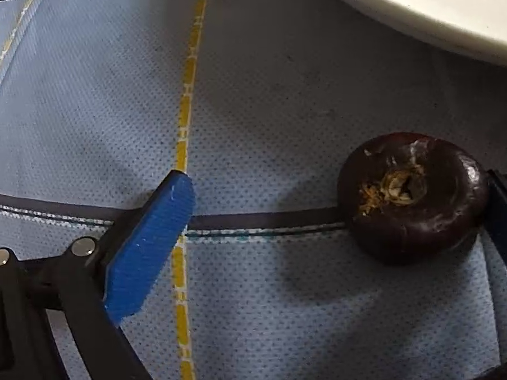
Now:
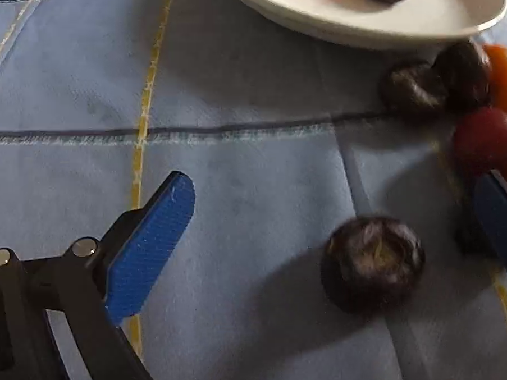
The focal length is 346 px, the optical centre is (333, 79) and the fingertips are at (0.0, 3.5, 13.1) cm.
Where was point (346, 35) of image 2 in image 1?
[483, 48]
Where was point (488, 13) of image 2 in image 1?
out of view
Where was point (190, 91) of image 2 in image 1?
[247, 146]
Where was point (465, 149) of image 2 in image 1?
out of view
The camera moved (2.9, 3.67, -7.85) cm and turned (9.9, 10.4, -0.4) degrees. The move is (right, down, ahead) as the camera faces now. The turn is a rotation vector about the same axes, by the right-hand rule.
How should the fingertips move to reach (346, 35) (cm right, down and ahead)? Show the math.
Match in image 1: (483, 48)
Lens distortion: too large to triangulate
Estimated depth ~ 19.6 cm
Right of the camera = (x - centre x) * depth / focal length = (346 - 333) * 19.6 / 346 = 0.7 cm
Down from the camera = (y - centre y) * depth / focal length = (35 - 79) * 19.6 / 346 = -2.5 cm
From the fingertips = (right, down, depth) - fingertips = (0.7, -2.5, 19.6) - (0.0, 3.5, 13.1) = (0.7, -6.0, 6.5) cm
Is that point where the fingertips would close? no
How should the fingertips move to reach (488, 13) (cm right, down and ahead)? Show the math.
Match in image 1: out of view, so can't triangulate
Estimated depth ~ 25.5 cm
Right of the camera ~ 12.4 cm
Down from the camera ~ -5.3 cm
From the fingertips = (right, down, depth) - fingertips = (12.4, -5.3, 25.5) - (0.0, 3.5, 13.1) = (12.4, -8.8, 12.4) cm
Is that point where the fingertips would close? no
